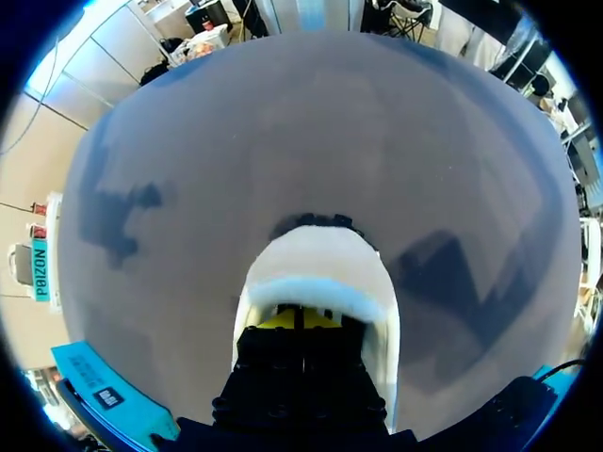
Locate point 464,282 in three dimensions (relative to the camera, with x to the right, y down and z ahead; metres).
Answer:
(0.165, 0.052, 0.145)

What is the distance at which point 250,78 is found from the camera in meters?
0.208

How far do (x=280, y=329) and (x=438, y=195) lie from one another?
0.599ft

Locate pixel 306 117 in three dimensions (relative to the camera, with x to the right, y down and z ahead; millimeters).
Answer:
(7, -120, 188)

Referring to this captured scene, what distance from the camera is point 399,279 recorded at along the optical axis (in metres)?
0.156

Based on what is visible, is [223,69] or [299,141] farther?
[223,69]

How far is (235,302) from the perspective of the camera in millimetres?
173

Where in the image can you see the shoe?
[320, 268]

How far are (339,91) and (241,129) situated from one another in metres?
0.122

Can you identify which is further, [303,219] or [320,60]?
[320,60]

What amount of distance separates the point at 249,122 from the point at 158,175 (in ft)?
0.452

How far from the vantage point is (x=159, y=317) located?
0.183 meters

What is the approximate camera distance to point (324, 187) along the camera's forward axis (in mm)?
175

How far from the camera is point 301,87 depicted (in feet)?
0.639

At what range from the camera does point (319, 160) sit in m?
0.179

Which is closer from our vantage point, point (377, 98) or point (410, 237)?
point (410, 237)

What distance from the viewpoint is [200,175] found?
0.196 meters

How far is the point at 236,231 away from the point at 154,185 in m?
0.146
